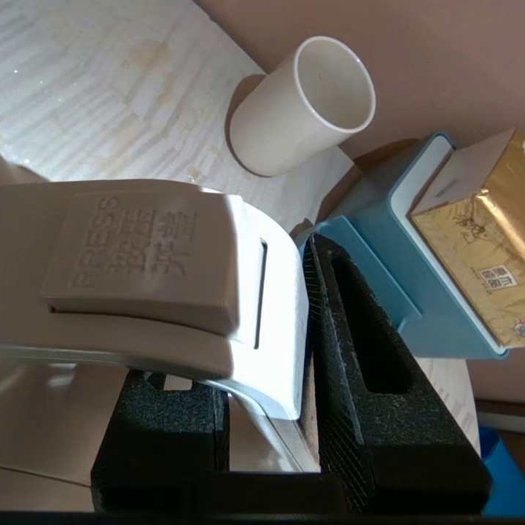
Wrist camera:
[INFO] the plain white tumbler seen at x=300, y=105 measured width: 65 millimetres
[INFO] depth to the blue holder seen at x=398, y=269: 372 millimetres
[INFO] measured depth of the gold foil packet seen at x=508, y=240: 310 millimetres
